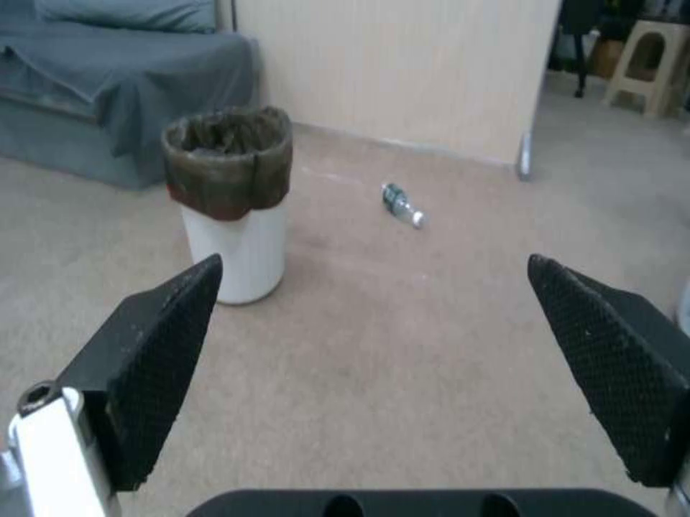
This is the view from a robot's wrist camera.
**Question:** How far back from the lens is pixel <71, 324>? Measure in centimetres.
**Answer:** Pixel <71, 324> sits about 66.6 cm away.

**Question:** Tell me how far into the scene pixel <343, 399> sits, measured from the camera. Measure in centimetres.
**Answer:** The depth is 57.3 cm.

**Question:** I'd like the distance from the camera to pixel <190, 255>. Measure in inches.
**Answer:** I'd estimate 33.9 in.

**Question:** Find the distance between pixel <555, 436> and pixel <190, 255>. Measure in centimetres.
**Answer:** approx 80.1 cm

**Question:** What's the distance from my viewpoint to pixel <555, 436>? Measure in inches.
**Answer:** I'd say 21.3 in.

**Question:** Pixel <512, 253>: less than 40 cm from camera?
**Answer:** nope

